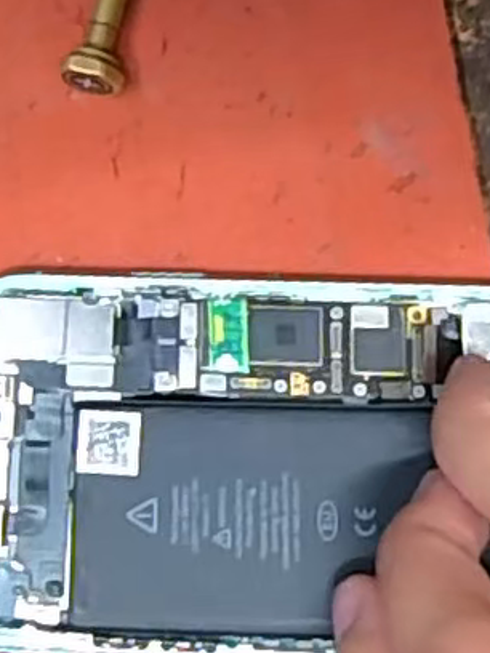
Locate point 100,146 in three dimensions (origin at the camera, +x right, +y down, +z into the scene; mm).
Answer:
(-32, -40, 212)

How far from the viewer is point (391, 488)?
20.2cm

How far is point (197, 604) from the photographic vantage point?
199 mm

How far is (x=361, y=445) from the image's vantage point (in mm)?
202

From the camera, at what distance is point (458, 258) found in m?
0.209

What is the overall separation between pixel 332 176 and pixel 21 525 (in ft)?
0.324

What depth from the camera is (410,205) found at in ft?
0.691

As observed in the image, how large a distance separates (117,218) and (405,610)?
0.099 m

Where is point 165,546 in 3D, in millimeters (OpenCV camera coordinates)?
(-16, 43, 199)

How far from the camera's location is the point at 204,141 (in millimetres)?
212

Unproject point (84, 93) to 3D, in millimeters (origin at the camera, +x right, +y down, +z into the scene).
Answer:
(-36, -53, 212)

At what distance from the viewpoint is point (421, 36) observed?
21.4 centimetres

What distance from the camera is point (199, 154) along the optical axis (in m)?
0.212

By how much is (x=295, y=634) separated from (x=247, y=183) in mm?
92

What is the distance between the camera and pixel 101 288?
0.204 metres

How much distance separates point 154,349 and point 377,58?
0.269 ft
